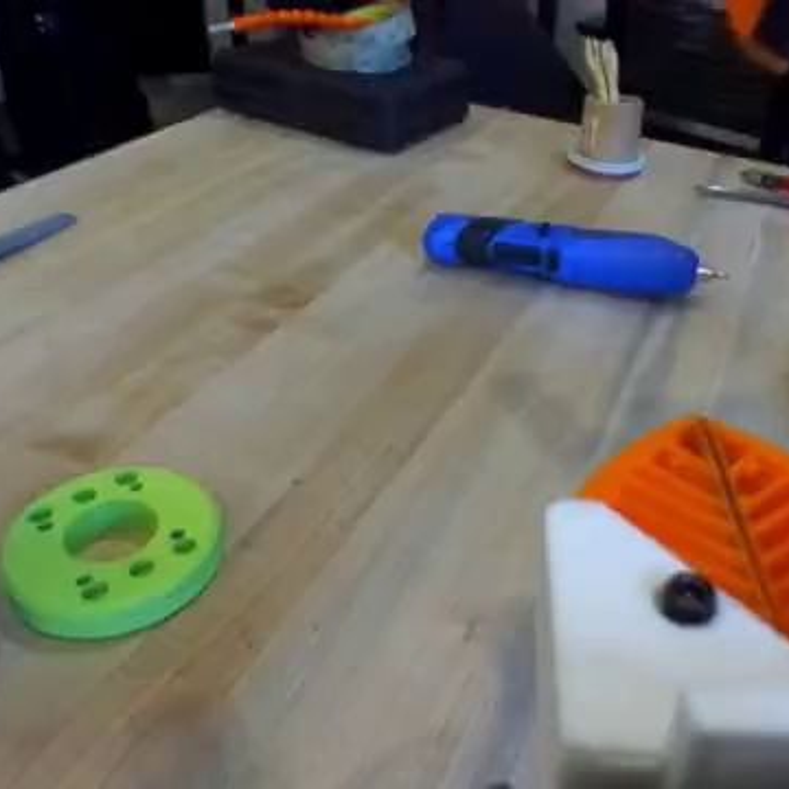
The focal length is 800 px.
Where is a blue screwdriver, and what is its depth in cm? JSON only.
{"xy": [630, 264], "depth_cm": 57.5}
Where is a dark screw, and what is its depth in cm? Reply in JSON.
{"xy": [687, 592], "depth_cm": 11.3}
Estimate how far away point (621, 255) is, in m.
0.575
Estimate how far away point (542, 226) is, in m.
0.599
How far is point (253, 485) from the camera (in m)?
0.407
